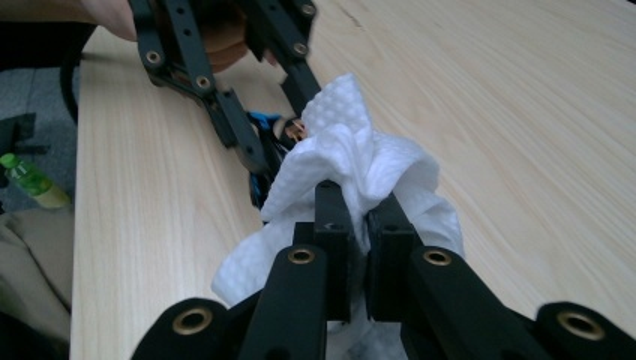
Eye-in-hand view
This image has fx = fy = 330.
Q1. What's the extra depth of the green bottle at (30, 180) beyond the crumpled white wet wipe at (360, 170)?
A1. About 758mm.

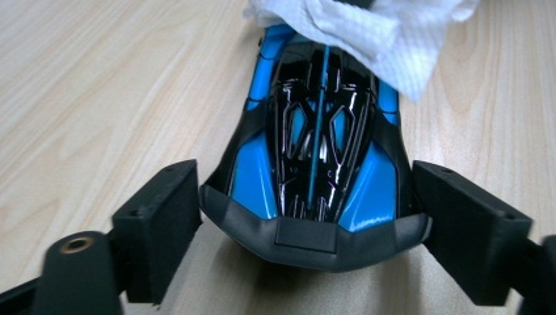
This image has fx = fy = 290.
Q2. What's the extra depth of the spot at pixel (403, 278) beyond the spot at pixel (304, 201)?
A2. About 24mm.

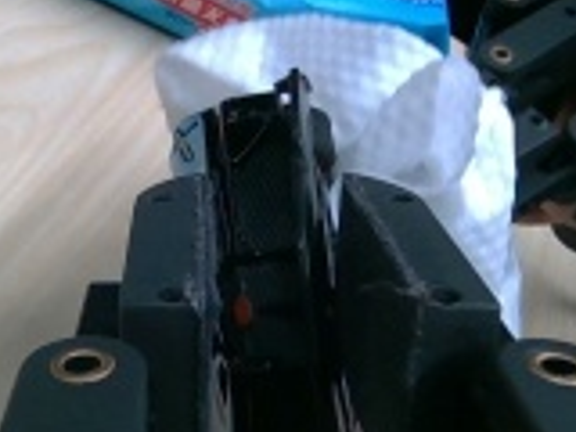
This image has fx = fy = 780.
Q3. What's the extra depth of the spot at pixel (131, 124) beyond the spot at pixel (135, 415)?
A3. About 228mm.

